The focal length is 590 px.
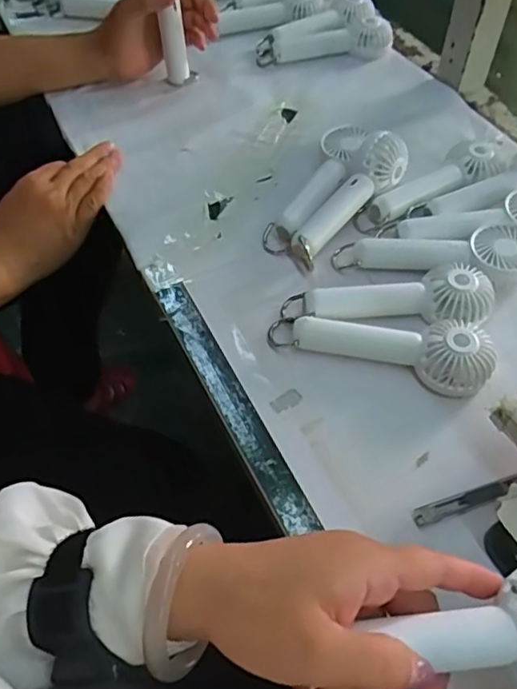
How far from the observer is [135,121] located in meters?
0.637

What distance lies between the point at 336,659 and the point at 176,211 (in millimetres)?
414

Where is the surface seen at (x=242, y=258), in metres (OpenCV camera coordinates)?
(-0.013, -0.074, 0.518)

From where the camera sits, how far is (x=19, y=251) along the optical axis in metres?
0.536

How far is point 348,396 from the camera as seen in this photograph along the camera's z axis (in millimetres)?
434

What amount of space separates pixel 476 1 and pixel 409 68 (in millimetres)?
115

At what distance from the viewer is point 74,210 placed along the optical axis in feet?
1.822

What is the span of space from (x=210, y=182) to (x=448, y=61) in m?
0.319

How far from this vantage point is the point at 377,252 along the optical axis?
1.639 ft

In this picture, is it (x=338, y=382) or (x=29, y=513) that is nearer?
(x=29, y=513)

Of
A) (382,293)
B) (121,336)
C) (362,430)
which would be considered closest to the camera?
(362,430)

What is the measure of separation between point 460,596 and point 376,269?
0.943 feet

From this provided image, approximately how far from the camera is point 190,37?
2.257ft

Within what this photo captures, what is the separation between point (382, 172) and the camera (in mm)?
530

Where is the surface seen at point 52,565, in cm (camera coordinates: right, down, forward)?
(-10.2, 11.0, 29.7)

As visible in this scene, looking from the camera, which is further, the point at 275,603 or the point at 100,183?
the point at 100,183

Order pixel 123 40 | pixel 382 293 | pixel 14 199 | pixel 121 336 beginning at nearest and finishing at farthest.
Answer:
pixel 382 293
pixel 14 199
pixel 123 40
pixel 121 336

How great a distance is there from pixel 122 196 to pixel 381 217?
0.241 m

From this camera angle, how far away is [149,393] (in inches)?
52.26

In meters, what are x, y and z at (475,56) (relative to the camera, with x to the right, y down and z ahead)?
(0.235, -0.312, 0.639)

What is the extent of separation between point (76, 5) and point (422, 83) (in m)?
0.448

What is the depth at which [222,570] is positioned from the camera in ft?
0.866

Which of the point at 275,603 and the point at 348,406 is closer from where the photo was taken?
the point at 275,603
